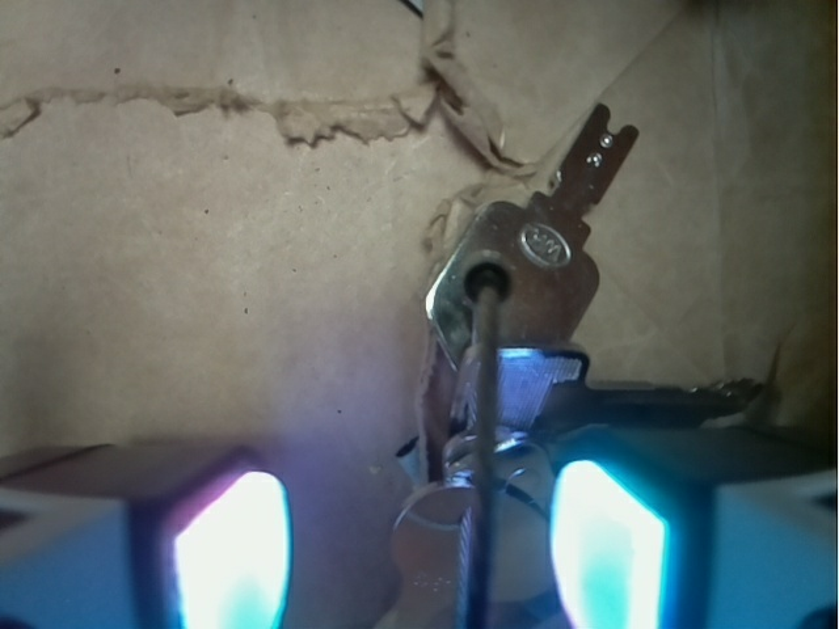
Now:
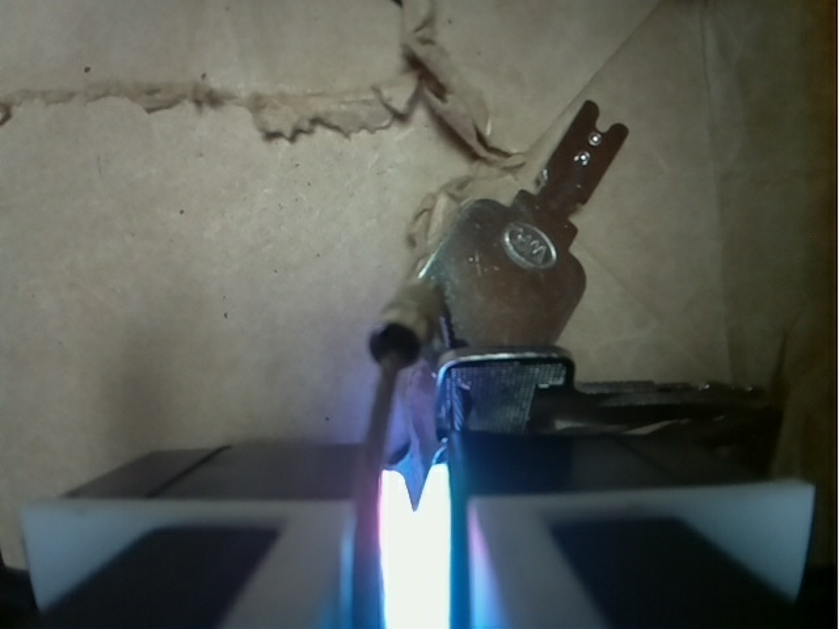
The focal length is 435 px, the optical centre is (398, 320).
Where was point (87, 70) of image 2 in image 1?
[117, 71]
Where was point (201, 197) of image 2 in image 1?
[225, 198]
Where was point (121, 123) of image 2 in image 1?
[150, 125]
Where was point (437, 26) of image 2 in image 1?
[455, 39]
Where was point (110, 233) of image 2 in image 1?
[138, 230]
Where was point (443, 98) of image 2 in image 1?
[459, 110]
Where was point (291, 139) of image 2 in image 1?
[312, 144]
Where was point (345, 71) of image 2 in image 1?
[366, 80]
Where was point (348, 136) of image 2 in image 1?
[366, 143]
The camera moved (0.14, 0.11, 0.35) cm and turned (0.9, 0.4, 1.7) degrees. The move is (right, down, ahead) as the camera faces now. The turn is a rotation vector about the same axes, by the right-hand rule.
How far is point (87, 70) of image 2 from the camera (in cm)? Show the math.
Match in image 1: (117, 71)
Lens distortion: too large to triangulate
Depth ≈ 6.0 cm
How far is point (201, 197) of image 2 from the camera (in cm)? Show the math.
Match in image 1: (225, 198)
Lens distortion: small
With the camera's turn undone = (225, 198) rotated by (-0.9, -0.4, -1.7) degrees = (219, 210)
Disparity in x = 219 − 201 = 18 px
Pixels from centre = 219 − 398 = -179 px
Depth = (focal length × move right − pixels from centre × move ahead) ÷ disparity = (435 × 0.14 − (-179) × 0.35) ÷ 18 = (60.9 − (-62.65)) ÷ 18 = 123.55 ÷ 18 = 6.9 cm
